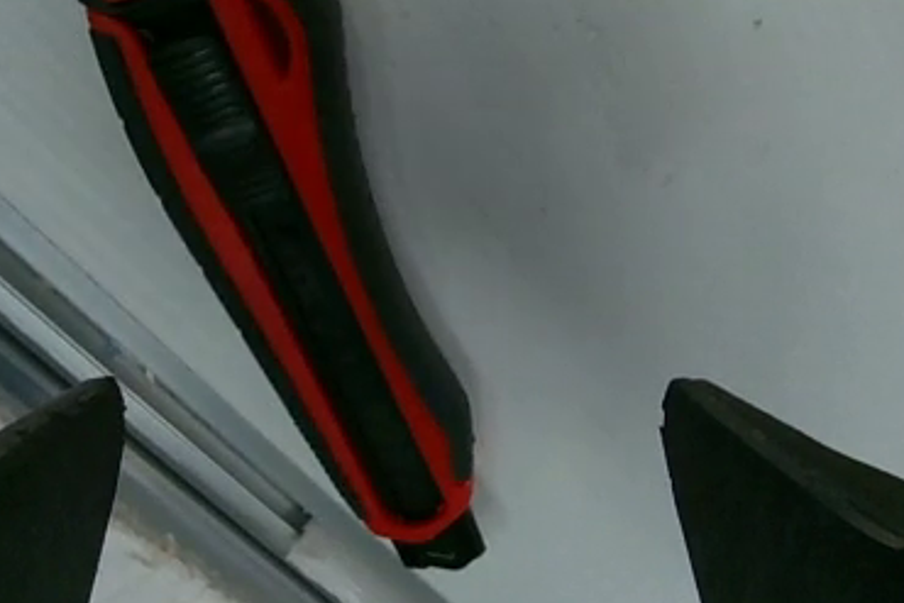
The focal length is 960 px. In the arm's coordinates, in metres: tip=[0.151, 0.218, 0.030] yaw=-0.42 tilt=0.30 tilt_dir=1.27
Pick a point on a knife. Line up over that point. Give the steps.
Knife: pixel (269, 211)
Spot straight below the gripper: (398, 272)
Error right in the image ~ -0.021 m
Error up in the image ~ 0.018 m
Image right, in the arm's axes = (cos(yaw), sin(yaw)) = (cos(-0.42), sin(-0.42)) = (0.913, -0.408)
Image up, in the arm's axes = (-sin(yaw), cos(yaw)) = (0.408, 0.913)
Move = error right * image right + error up * image up = -0.021 * (0.913, -0.408) + 0.018 * (0.408, 0.913) = (-0.012, 0.025) m
Goal = tip + move = (0.151, 0.218) + (-0.012, 0.025) = (0.139, 0.243) m
Length of the move = sqrt((-0.012)**2 + 0.025**2) = 0.028 m
Lined up already (within 0.02 m)? 0.028 >= 0.02, so no
